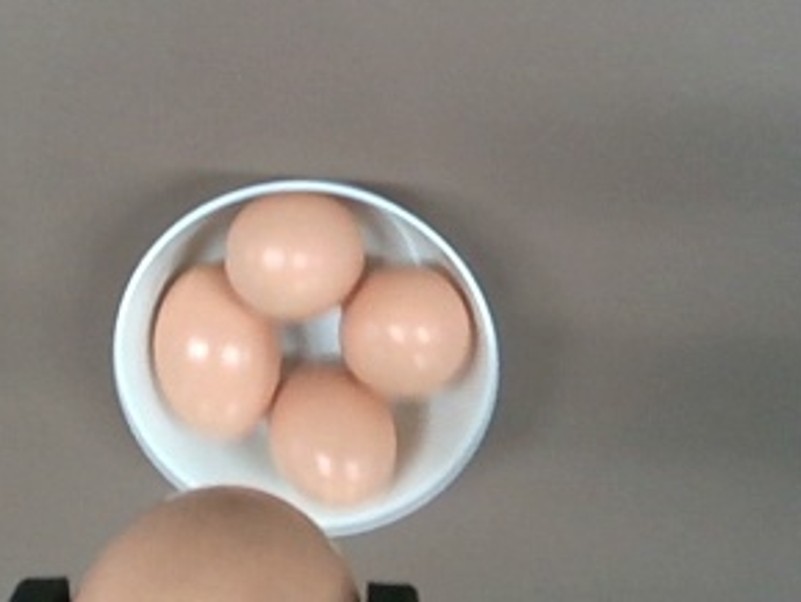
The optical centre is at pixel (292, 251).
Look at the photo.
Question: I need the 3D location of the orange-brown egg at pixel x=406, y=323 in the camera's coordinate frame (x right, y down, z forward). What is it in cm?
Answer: (3.4, 2.2, 32.7)

